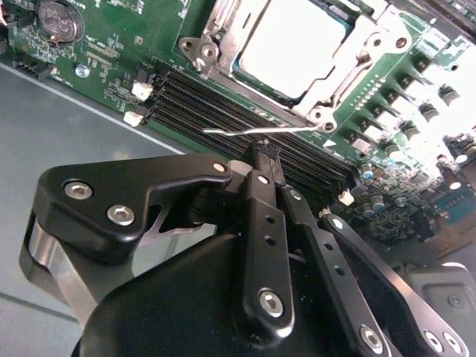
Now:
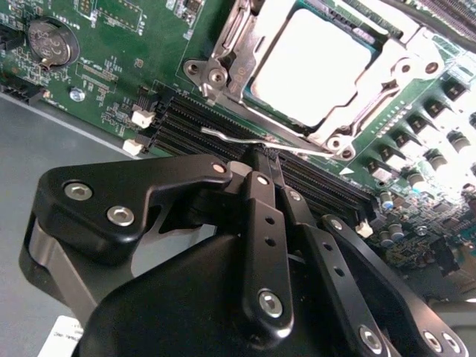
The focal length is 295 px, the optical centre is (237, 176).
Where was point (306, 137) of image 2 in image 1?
[291, 110]
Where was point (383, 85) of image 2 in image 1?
[358, 59]
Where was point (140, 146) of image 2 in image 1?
[139, 117]
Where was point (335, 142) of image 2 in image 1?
[317, 114]
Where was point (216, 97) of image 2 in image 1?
[208, 72]
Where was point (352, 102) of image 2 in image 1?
[330, 75]
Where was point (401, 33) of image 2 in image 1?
[372, 10]
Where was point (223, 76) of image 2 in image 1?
[214, 51]
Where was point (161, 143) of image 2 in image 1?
[159, 117]
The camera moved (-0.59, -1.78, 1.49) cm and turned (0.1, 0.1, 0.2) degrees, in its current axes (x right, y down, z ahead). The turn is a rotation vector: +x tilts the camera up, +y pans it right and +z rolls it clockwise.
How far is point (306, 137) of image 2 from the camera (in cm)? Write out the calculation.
Match in image 1: (291, 110)
Lens distortion: small
Without the rotation = (291, 110) rotated by (-0.1, -0.1, -0.2) degrees = (290, 110)
Parallax in y = 110 - 137 = -27 px
Pixels from centre = 110 - 176 = -66 px
Depth = (focal length · move down - pixels from centre · move ahead) / parallax = (295 · (-1.78) - (-66) · 1.49) / (-27) = (-525.1 - (-98.34)) / (-27) = -426.76 / (-27) = 15.8 cm
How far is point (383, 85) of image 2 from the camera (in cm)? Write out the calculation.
Match in image 1: (358, 59)
Lens distortion: small
Without the rotation = (358, 59) rotated by (-0.1, -0.1, -0.2) degrees = (357, 59)
Parallax in x = 357 - 383 = -26 px
Pixels from centre = 357 - 237 = 120 px
Depth = (focal length · move right - pixels from centre · move ahead) / parallax = (295 · (-0.59) - 120 · 1.49) / (-26) = (-174.05 - 178.8) / (-26) = -352.85 / (-26) = 13.6 cm
